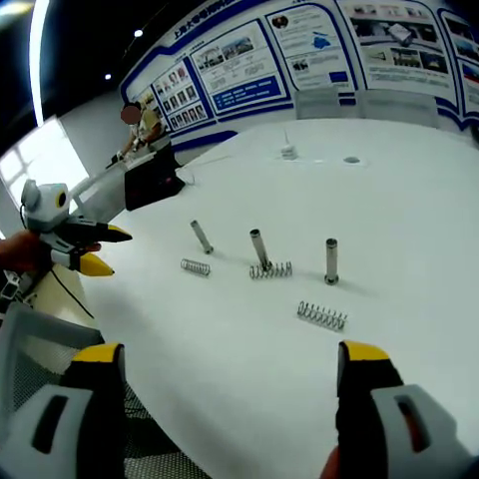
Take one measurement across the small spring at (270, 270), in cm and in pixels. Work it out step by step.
True size ~ 5.3 cm
Endpoints: (249, 273), (291, 268)
Apparent size = sqrt((291 - 249)**2 + (273 - 268)**2) = 42 px
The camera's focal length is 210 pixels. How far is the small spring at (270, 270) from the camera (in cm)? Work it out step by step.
Depth = focal length * true size / apparent size = 210 * 5.3 / 42 = 26.5 cm
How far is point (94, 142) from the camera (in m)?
3.300
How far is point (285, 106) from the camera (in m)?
1.901
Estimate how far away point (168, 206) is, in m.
0.559
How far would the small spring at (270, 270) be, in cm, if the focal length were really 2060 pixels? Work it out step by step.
Depth = focal length * true size / apparent size = 2060 * 5.3 / 42 = 260.0 cm
